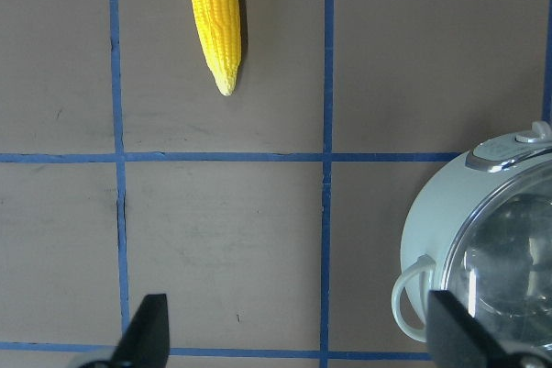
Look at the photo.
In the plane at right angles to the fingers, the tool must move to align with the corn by 6.0 cm to the left and 17.4 cm up.
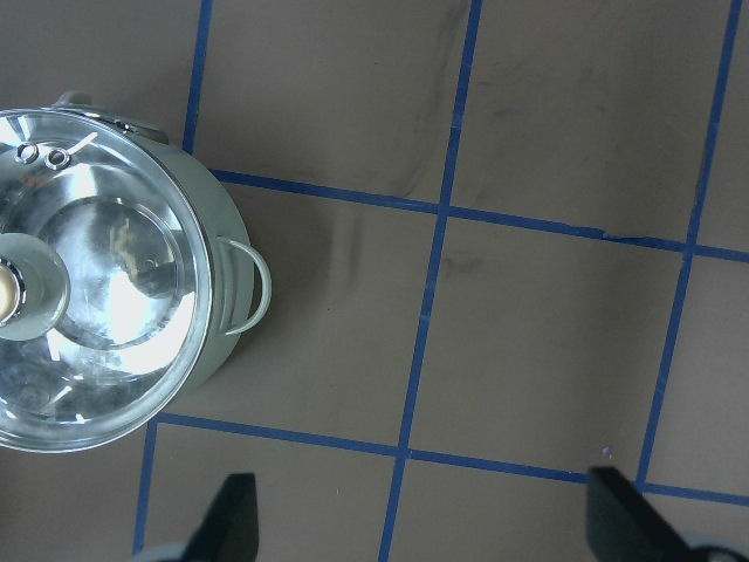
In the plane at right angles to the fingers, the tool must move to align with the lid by 23.4 cm to the left and 2.2 cm up.
